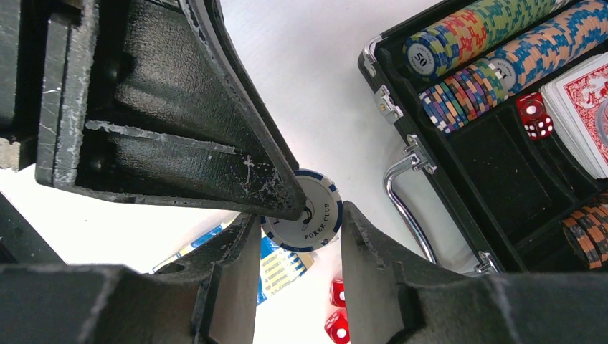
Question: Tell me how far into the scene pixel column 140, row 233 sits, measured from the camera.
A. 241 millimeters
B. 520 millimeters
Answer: A

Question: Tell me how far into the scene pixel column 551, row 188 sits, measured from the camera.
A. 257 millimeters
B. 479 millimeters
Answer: A

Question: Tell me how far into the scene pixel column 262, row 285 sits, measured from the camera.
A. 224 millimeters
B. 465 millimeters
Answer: A

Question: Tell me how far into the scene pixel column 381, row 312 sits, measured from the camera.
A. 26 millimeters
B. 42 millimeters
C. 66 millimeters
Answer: C

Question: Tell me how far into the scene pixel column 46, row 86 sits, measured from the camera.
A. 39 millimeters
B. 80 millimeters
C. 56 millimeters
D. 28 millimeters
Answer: B

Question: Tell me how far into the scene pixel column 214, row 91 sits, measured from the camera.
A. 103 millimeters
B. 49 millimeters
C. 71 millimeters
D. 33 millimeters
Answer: A

